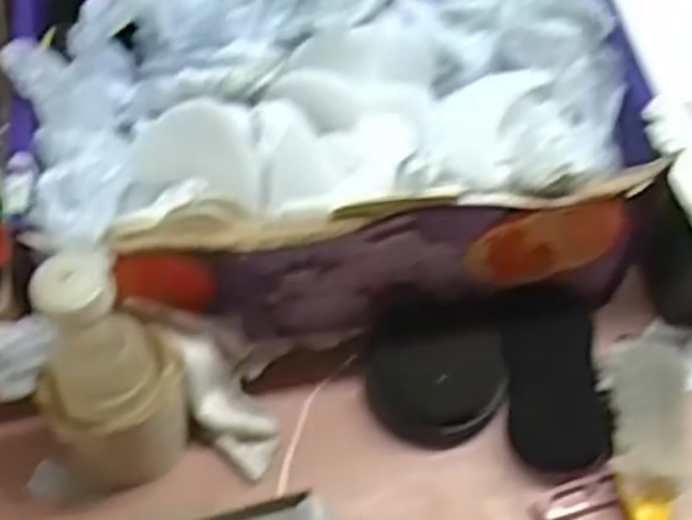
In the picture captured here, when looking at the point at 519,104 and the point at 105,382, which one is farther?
the point at 519,104

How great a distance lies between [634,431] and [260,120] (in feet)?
0.991

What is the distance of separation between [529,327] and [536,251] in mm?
60

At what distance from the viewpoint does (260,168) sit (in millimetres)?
621

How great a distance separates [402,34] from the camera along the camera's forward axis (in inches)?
25.37

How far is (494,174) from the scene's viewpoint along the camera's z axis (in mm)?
623

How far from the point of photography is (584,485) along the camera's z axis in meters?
0.649

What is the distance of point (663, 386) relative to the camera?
0.627 m

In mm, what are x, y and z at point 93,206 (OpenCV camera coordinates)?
(-150, -32, 601)

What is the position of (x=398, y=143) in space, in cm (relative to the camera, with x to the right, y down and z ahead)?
(3.2, -7.1, 63.2)

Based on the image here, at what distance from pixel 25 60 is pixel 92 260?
0.173 m

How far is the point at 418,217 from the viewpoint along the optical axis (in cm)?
61.4

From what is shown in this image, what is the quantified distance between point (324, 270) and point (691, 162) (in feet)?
0.998

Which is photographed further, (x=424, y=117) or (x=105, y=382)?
(x=424, y=117)

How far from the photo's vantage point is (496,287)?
0.681 m

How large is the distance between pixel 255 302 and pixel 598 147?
0.240m

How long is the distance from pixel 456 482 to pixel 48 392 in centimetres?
26.6

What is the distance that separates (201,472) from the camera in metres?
0.660

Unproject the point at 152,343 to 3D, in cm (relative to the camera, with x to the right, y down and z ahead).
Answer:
(-11.8, 5.0, 60.6)

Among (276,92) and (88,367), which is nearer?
(88,367)

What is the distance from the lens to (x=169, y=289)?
64.4 centimetres
